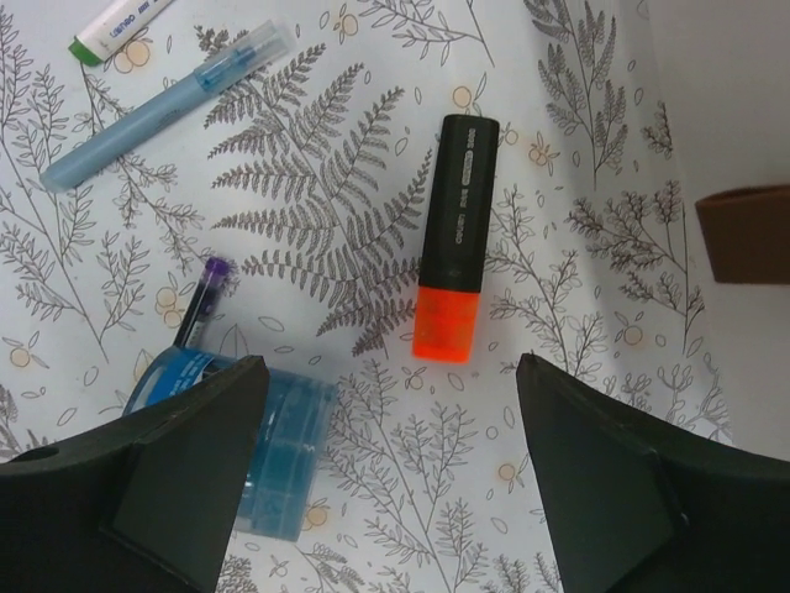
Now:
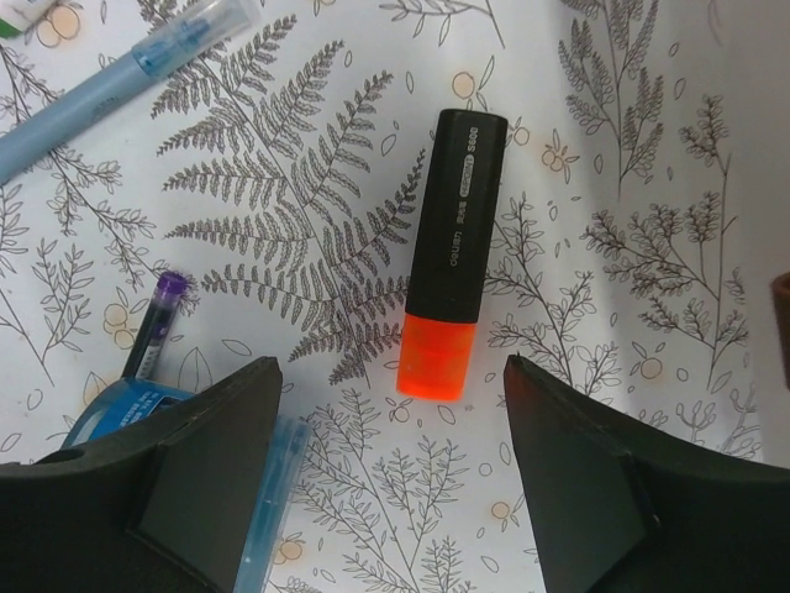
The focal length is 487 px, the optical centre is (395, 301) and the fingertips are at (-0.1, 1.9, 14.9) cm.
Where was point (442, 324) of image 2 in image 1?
[450, 294]
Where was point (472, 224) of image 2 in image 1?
[473, 208]
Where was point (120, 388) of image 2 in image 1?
[173, 352]
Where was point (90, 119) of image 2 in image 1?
[155, 128]
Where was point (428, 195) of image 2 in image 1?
[436, 187]
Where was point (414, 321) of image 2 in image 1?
[425, 293]
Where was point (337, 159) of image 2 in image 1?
[359, 159]
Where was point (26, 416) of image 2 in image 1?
[82, 392]
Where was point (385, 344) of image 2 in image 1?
[401, 318]
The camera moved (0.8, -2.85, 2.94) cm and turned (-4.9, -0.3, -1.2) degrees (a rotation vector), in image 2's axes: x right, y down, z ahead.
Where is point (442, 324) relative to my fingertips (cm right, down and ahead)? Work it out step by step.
Match in image 1: (450, 294)
Lens distortion: small
Corrected for the turn = (450, 294) rotated by (4.9, 0.3, 1.2) degrees = (453, 253)
Shift in y = 253 - 324 = -71 px
Pixels from centre = 253 - 301 = -48 px
Depth = (focal length × move down - pixels from centre × move ahead) / shift = (487 × (-2.85) - (-48) × 2.94) / (-71) = (-1387.95 - (-141.12)) / (-71) = -1246.83 / (-71) = 17.6 cm
Right of the camera = (x - centre x) × depth / focal length = (442 - 395) × 17.6 / 487 = 1.7 cm
Down from the camera = (y - centre y) × depth / focal length = (324 - 301) × 17.6 / 487 = 0.8 cm
From the fingertips = (right, down, depth) - fingertips = (1.7, 0.8, 17.6) - (-0.1, 1.9, 14.9) = (1.8, -1.1, 2.7) cm
Between the fingers? no
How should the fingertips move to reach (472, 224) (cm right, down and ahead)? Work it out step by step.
Match in image 1: (473, 208)
Lens distortion: small
Corrected for the turn = (473, 208) rotated by (4.9, 0.3, 1.2) degrees = (480, 166)
Shift in y = 166 - 224 = -58 px
Pixels from centre = 166 - 301 = -135 px
Depth = (focal length × move down - pixels from centre × move ahead) / shift = (487 × (-2.85) - (-135) × 2.94) / (-58) = (-1387.95 - (-396.9)) / (-58) = -991.05 / (-58) = 17.1 cm
Right of the camera = (x - centre x) × depth / focal length = (472 - 395) × 17.1 / 487 = 2.7 cm
Down from the camera = (y - centre y) × depth / focal length = (224 - 301) × 17.1 / 487 = -2.7 cm
From the fingertips = (right, down, depth) - fingertips = (2.7, -2.7, 17.1) - (-0.1, 1.9, 14.9) = (2.8, -4.6, 2.2) cm
Between the fingers? no
